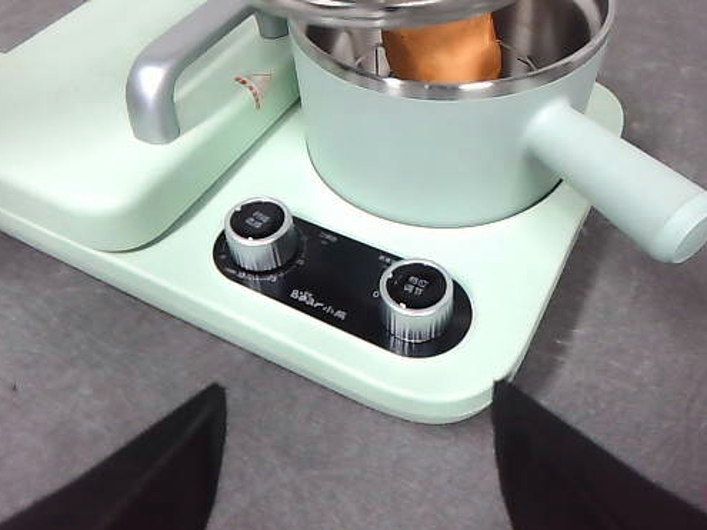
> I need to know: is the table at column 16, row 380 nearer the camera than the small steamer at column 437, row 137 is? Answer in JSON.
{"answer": false}
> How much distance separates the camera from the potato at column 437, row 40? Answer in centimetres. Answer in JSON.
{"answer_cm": 30.2}
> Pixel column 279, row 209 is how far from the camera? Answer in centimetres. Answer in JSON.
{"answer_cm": 31.4}
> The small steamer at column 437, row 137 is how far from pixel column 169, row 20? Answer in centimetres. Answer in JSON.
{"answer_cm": 21.5}
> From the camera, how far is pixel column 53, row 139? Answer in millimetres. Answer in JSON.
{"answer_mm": 333}
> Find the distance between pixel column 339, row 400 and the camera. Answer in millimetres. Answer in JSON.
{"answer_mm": 329}
